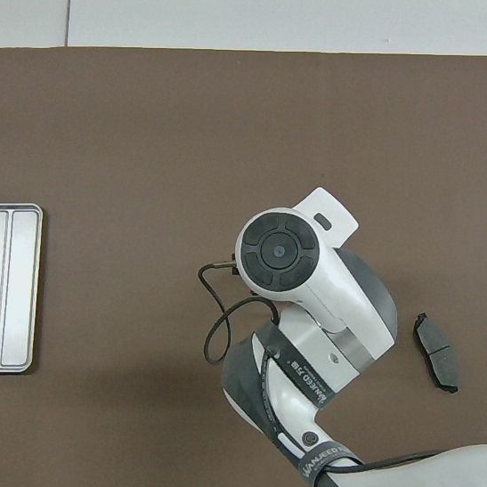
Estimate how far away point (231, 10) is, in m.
0.94
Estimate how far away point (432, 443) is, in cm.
85.3
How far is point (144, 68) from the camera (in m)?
0.93
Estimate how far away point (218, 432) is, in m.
0.85
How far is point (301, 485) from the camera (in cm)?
84.6
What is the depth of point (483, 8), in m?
0.95
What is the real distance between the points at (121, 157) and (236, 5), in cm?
29.5
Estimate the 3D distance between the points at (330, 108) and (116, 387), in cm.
51.7
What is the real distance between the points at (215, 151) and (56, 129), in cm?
23.9
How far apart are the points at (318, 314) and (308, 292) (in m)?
0.03
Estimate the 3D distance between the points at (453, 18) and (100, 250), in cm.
64.2
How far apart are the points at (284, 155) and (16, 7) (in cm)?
48.0
